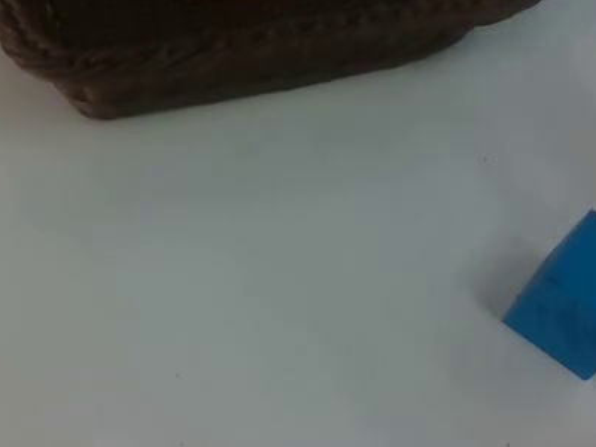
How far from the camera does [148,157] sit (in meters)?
0.47

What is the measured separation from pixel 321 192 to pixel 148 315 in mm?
116

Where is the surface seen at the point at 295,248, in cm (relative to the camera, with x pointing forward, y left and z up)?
(45.9, 0.1, -1.2)

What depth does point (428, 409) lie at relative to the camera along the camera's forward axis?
1.400 ft

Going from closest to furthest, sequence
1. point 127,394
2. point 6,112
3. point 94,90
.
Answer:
point 127,394
point 94,90
point 6,112

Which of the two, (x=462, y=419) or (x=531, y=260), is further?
(x=531, y=260)

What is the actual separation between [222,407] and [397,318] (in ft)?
0.33

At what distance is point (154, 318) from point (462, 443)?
15.3 centimetres

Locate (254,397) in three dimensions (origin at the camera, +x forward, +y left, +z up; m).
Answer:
(0.413, 0.020, -0.079)

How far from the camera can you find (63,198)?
449 millimetres

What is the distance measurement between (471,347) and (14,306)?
219 mm

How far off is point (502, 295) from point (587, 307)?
56 mm

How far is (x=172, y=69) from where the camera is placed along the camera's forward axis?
418 mm

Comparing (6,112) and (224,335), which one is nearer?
(224,335)

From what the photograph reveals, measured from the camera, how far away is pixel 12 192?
44.5 cm

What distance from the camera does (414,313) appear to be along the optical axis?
453 mm

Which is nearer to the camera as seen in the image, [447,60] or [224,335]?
[224,335]

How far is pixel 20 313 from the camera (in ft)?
1.35

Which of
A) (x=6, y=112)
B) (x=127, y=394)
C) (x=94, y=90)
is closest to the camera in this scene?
(x=127, y=394)

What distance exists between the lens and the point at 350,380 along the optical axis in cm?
42.7

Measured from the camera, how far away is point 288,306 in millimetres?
441

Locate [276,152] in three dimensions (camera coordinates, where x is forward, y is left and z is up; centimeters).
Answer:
(48.9, 1.2, 3.8)

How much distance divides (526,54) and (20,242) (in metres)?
0.32
